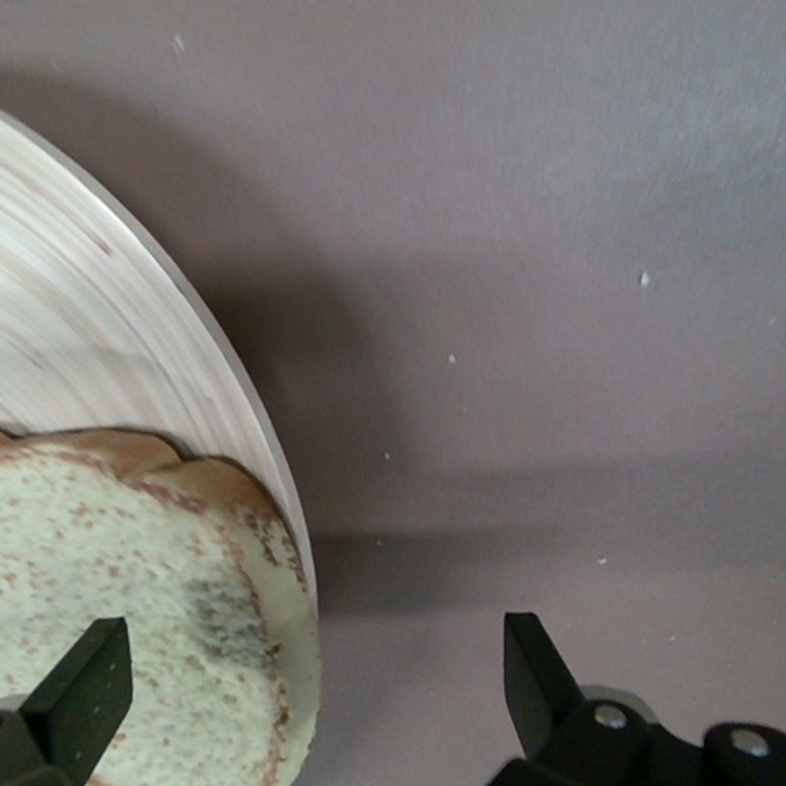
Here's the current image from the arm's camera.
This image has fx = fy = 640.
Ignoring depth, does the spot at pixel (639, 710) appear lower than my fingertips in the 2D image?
Yes

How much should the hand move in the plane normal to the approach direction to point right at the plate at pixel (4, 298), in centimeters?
9.0 cm left / 8.5 cm up

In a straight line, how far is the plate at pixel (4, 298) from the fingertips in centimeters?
12.6 cm

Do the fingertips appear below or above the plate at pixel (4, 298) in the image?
Below

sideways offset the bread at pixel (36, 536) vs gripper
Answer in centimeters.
7.7 cm left

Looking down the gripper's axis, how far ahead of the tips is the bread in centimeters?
1.1 cm

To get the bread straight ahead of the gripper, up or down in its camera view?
Up

